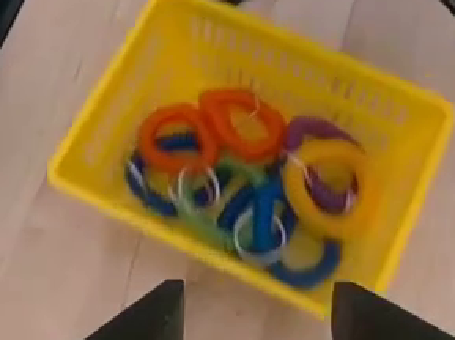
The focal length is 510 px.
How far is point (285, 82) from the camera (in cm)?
26.4
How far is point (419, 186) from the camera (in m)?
0.22
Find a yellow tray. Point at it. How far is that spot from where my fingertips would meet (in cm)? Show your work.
Where the fingertips would meet: pixel (269, 298), depth ≈ 10.9 cm
Yellow tray: pixel (99, 162), depth ≈ 25.7 cm
Ahead = object depth − fingertip depth = 25.7 − 10.9 = 14.8 cm
Right of the fingertips ≈ -7.1 cm
Down from the fingertips ≈ -4.3 cm
Distance = √(ahead² + right² + down²) = √(14.8² + (-7.1)² + (-4.3)²) = 17.0 cm
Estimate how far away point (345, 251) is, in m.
0.26
